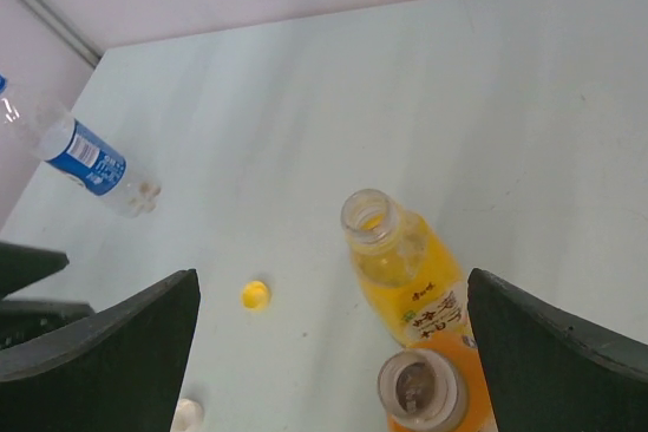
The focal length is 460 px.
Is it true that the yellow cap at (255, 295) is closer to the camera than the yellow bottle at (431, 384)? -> no
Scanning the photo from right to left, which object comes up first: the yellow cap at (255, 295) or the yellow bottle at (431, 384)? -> the yellow bottle
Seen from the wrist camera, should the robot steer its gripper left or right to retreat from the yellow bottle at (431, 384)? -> left
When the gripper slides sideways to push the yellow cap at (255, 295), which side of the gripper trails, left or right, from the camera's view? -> right
